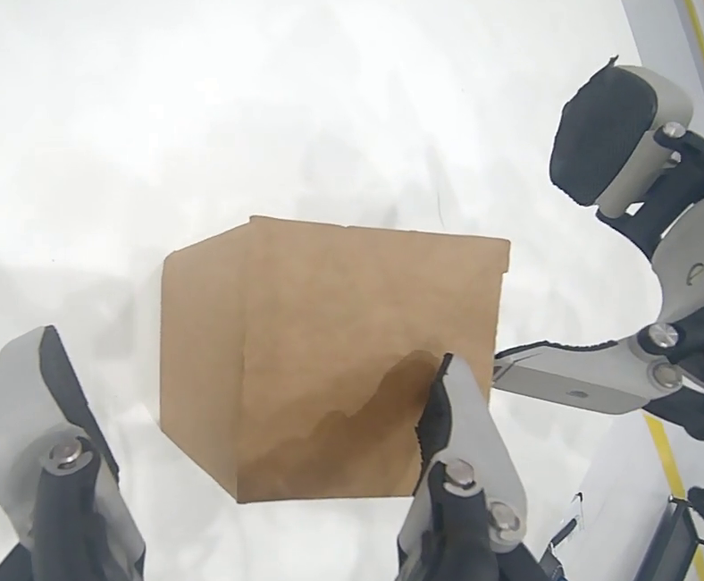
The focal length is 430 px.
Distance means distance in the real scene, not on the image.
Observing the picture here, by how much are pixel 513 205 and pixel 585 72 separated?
0.540ft

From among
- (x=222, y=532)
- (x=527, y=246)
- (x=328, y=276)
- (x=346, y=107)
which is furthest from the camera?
(x=527, y=246)

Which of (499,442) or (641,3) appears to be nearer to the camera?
(499,442)

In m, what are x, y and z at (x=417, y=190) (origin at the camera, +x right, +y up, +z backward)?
(0.038, 0.059, -0.278)

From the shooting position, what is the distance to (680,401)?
0.142m

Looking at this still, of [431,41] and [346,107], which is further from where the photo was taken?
[431,41]

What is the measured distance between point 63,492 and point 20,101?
15.0 cm

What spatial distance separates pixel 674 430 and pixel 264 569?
2.473 m

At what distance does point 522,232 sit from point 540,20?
166mm

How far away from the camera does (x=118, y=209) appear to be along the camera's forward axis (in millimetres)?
165

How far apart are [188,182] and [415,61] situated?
0.169m

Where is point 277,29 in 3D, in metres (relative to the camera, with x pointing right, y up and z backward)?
(-0.036, 0.126, -0.220)

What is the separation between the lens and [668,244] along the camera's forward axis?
0.629 feet

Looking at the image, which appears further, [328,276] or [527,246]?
[527,246]

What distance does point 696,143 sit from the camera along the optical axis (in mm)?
182

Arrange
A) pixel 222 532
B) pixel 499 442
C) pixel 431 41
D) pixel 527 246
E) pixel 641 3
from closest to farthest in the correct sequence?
1. pixel 499 442
2. pixel 222 532
3. pixel 431 41
4. pixel 527 246
5. pixel 641 3

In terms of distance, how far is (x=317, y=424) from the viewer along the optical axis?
0.393 feet

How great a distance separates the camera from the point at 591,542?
1633 millimetres

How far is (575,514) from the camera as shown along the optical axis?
4.763ft

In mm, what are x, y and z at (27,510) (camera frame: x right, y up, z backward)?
(-61, -41, -65)

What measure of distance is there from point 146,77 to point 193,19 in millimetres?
37

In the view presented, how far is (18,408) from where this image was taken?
3.07 inches

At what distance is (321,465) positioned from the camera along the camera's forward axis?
0.120 m
